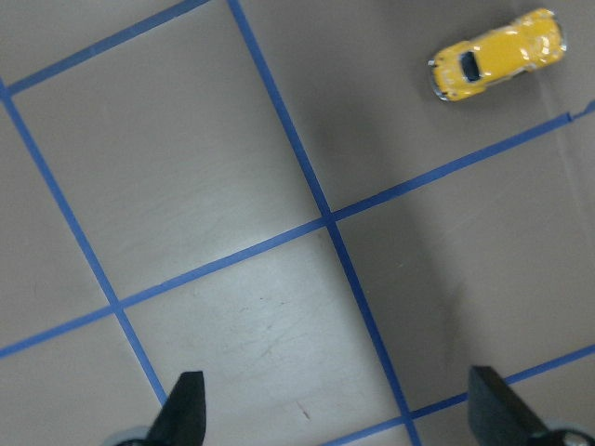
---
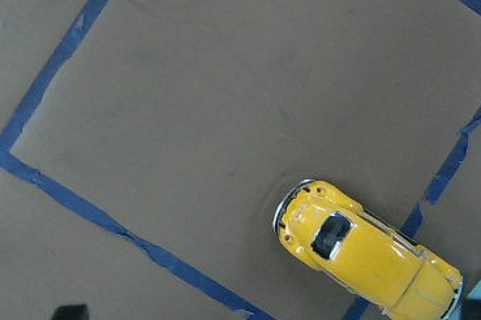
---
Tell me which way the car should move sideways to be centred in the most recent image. left
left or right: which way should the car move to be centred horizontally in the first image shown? left
